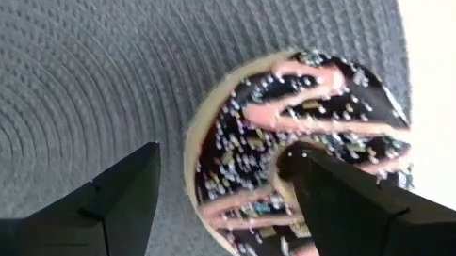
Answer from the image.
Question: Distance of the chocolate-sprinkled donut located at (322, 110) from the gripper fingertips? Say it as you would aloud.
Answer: three centimetres

